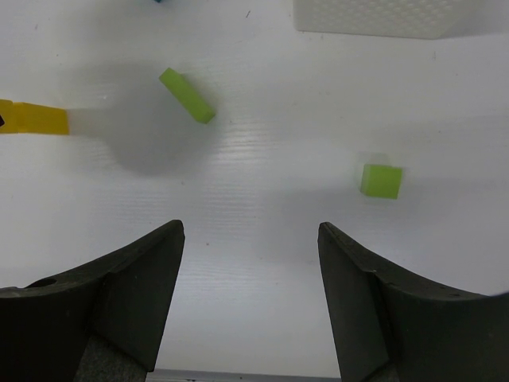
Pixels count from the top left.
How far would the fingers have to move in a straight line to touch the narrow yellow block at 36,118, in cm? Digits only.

23.0

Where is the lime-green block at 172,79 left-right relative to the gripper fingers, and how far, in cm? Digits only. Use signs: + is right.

-7.0

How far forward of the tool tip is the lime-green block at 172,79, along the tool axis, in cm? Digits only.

15.4

